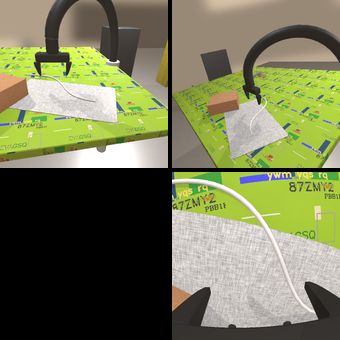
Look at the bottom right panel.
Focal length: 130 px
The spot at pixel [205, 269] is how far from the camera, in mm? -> 191
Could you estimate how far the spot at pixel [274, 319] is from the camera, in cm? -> 23.0
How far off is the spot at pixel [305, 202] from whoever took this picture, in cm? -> 16.0
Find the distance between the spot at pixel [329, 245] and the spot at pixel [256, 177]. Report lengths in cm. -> 14.2
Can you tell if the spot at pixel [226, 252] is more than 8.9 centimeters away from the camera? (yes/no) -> Yes
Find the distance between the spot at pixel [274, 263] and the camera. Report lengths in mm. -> 189
